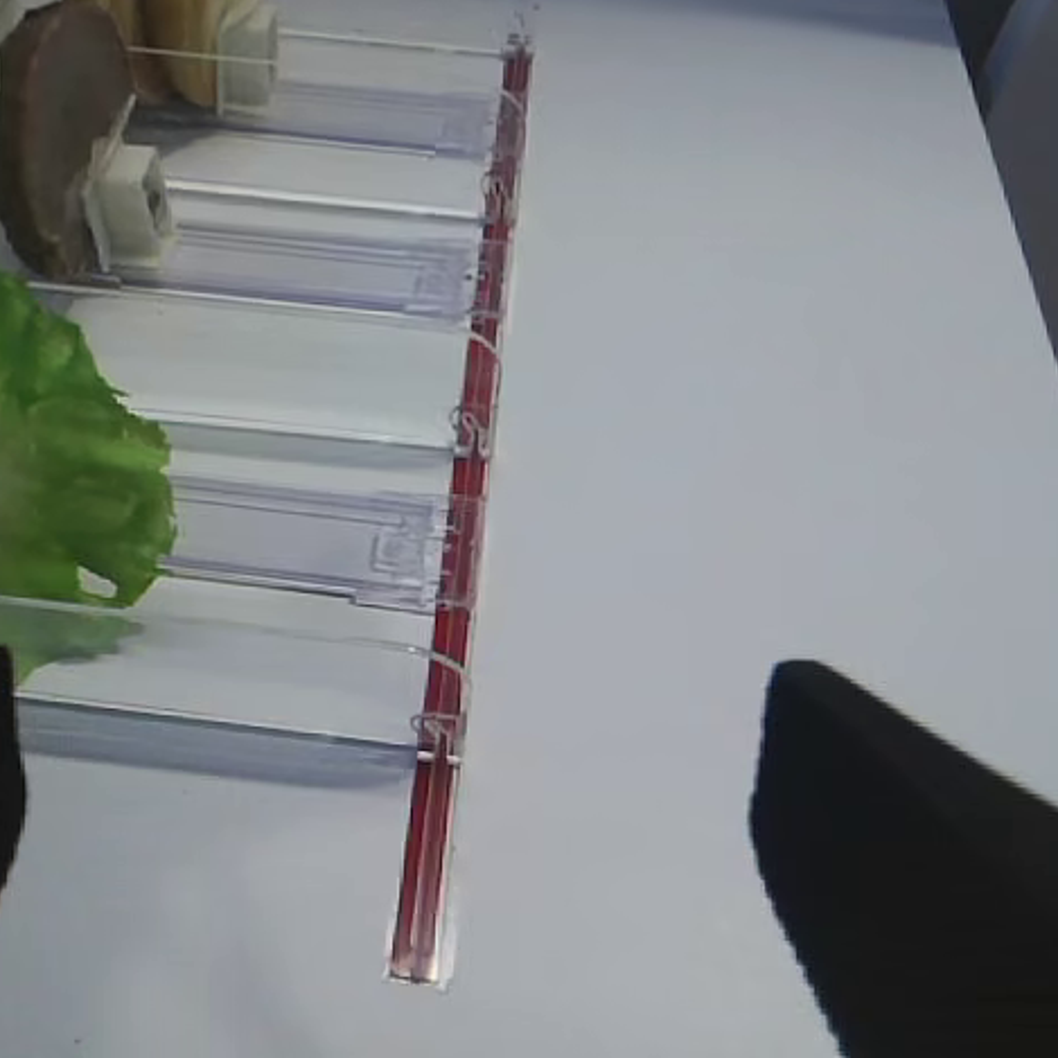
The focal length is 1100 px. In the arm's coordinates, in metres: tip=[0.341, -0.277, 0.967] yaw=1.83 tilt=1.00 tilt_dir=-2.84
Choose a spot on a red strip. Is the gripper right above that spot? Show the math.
Red strip: at (436, 777)
Where the gripper would land: (440, 1008)
Gap right in the picture ≈ 0.000 m
Gap up in the picture ≈ 0.056 m
Picture right, in the arm's axes = (cos(yaw), sin(yaw)) = (cos(1.83), sin(1.83)) = (-0.256, 0.967)
Picture up, in the arm's axes = (-sin(yaw), cos(yaw)) = (-0.967, -0.256)
Move = gap right · picture right + gap up · picture up = 0.000 · (-0.256, 0.967) + 0.056 · (-0.967, -0.256) = (-0.054, -0.014) m
Target = tip + move = (0.341, -0.277) + (-0.054, -0.014) = (0.287, -0.291) m
Distance to move = √((-0.054)² + (-0.014)²) = 0.056 m
Lined up (within 0.02 m)? 0.056 ≥ 0.02, so no
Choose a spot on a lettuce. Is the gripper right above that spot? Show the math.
Lettuce: at (25, 488)
Where the gripper would land: (440, 1008)
Gap right in the picture ≈ -0.102 m
Gap up in the picture ≈ 0.113 m
Picture right, in the arm's axes = (cos(yaw), sin(yaw)) = (cos(1.83), sin(1.83)) = (-0.256, 0.967)
Picture up, in the arm's axes = (-sin(yaw), cos(yaw)) = (-0.967, -0.256)
Move = gap right · picture right + gap up · picture up = -0.102 · (-0.256, 0.967) + 0.113 · (-0.967, -0.256) = (-0.083, -0.128) m
Target = tip + move = (0.341, -0.277) + (-0.083, -0.128) = (0.258, -0.405) m
Distance to move = √((-0.083)² + (-0.128)²) = 0.153 m
Lined up (within 0.02 m)? 0.153 ≥ 0.02, so no
